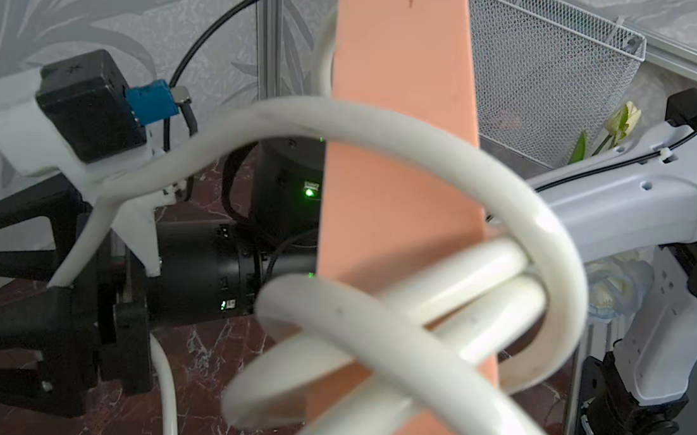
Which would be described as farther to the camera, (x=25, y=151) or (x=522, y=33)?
(x=522, y=33)

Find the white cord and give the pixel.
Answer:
[459,162]

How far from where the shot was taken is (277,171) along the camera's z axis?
217 mm

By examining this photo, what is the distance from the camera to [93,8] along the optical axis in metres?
0.591

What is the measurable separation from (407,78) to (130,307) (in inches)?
6.88

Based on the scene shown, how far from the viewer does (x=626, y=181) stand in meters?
0.236

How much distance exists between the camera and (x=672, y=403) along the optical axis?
16.25 inches

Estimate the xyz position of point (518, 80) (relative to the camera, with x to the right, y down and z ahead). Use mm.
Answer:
(256, -191, 608)

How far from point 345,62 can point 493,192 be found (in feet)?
0.140

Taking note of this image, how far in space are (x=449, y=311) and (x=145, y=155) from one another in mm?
175

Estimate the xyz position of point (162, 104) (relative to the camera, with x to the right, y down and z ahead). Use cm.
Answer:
(-7.9, -4.6, 20.0)

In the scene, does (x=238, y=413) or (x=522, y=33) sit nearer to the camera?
(x=238, y=413)

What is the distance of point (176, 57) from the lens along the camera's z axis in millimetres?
732

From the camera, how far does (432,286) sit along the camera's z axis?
65mm

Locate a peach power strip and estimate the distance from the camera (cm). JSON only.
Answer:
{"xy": [399, 215], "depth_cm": 7.6}

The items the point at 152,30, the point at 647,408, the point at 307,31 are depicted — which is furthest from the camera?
the point at 307,31

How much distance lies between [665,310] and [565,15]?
40.8 centimetres

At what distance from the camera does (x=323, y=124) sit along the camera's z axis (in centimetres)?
8.1

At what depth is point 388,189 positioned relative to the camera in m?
0.079
